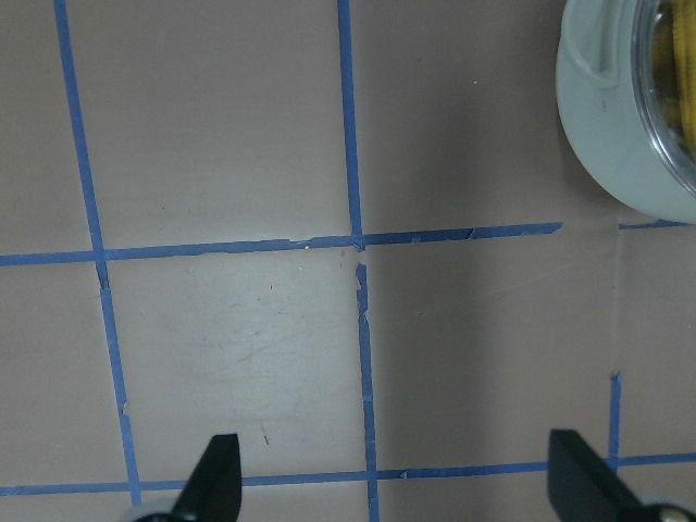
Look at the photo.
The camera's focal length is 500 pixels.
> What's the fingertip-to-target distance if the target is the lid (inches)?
14.8
